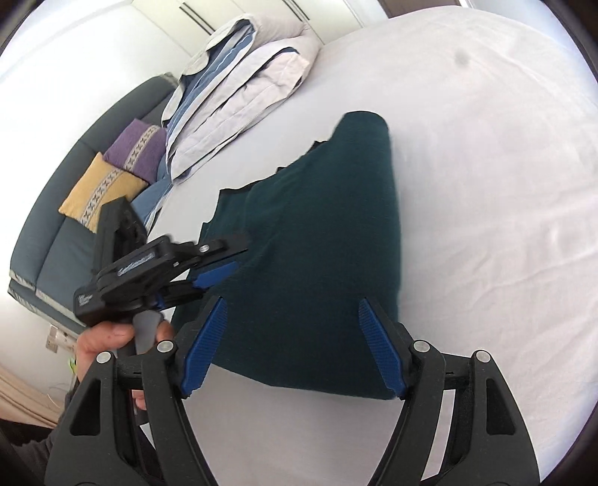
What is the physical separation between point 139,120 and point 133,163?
409 millimetres

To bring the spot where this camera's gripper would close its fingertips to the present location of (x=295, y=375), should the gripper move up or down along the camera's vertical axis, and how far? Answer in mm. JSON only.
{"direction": "down", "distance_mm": 60}

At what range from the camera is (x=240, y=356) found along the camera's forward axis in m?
0.181

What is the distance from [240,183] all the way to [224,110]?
383 mm

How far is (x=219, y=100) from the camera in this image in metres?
0.636

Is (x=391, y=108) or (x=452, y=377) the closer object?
(x=452, y=377)

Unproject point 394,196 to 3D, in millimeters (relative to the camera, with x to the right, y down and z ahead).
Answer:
(81, -36, 171)

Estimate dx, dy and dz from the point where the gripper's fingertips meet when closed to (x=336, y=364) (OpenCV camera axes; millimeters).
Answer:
(28, 44, 7)

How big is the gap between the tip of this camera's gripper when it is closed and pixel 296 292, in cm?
4.2

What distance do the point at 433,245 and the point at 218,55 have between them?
818 mm

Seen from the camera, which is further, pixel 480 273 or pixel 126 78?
pixel 126 78

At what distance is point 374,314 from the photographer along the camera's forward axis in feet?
0.330

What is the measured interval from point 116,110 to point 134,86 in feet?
1.582

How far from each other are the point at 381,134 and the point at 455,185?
0.295 ft

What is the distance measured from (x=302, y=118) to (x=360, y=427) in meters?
0.506

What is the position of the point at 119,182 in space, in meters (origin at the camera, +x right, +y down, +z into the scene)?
(-0.974, -0.339, 1.016)

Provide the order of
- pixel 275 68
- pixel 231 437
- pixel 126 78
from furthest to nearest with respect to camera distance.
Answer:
pixel 126 78 > pixel 275 68 > pixel 231 437

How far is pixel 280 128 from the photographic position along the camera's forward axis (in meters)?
0.482

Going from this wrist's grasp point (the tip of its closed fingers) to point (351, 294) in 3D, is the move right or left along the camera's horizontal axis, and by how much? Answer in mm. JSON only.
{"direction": "right", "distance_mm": 38}

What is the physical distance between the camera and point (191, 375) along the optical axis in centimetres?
6.5

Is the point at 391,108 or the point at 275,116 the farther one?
the point at 275,116

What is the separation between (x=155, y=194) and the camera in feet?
3.011

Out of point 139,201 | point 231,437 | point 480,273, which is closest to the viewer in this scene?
point 480,273

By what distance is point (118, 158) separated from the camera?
103.6 cm

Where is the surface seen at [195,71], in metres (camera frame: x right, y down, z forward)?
(-0.359, -0.635, 0.639)

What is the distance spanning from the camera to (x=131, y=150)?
106.5 cm

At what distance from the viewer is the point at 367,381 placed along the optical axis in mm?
122
